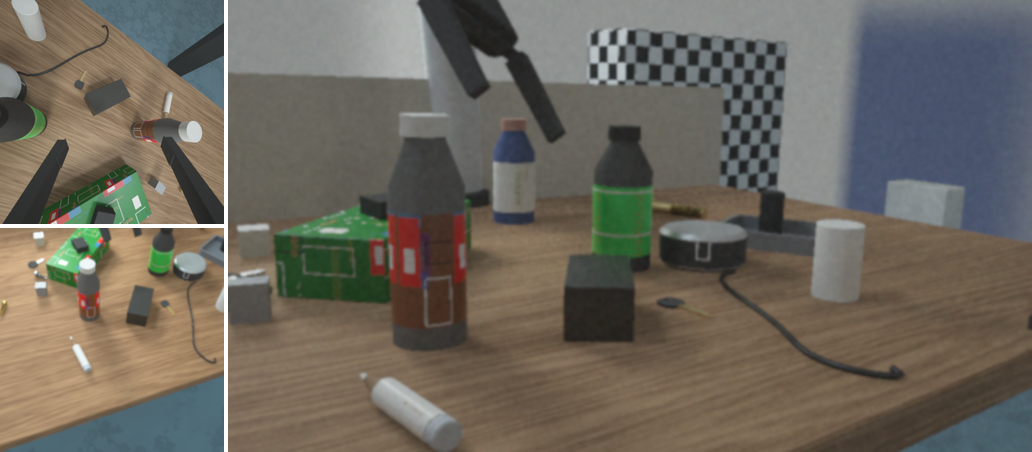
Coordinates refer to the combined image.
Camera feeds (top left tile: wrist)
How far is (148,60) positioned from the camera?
342 mm

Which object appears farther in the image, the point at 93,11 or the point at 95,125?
the point at 93,11

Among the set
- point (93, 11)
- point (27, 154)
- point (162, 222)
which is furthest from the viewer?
point (93, 11)

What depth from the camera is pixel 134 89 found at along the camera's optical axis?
1.020 feet

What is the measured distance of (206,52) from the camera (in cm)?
105.6

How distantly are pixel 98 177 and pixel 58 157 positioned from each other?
17.7cm

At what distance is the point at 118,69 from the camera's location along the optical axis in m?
0.304

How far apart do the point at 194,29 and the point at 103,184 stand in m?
2.449

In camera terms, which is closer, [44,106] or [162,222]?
[44,106]

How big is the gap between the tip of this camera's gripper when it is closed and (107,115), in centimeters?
15.3

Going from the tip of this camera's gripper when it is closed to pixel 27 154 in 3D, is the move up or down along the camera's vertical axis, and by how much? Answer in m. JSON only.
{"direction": "down", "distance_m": 0.047}

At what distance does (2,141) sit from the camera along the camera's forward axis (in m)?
0.131

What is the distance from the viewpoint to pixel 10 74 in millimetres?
192

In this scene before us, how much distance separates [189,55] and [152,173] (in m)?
1.324

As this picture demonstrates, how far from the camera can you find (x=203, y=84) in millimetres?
1620

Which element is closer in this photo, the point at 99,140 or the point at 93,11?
the point at 99,140

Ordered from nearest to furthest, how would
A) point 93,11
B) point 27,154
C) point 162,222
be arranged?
point 27,154 → point 162,222 → point 93,11

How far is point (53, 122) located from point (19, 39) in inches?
7.43

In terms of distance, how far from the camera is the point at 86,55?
0.918ft

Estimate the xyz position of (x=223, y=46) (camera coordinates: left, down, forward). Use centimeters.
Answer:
(-95.4, -56.0, 96.2)

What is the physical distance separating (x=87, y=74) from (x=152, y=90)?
0.191m

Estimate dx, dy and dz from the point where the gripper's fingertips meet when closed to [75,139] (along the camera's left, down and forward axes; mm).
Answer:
(82, 26, 119)

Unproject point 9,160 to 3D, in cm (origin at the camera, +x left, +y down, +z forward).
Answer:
(18.5, 8.7, 20.2)

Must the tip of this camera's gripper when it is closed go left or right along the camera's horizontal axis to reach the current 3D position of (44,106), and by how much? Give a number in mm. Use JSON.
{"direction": "left", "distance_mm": 143}

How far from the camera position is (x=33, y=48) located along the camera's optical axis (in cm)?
24.3

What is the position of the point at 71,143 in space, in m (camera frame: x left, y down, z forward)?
(0.086, 0.068, 0.240)

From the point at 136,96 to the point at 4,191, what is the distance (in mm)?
332
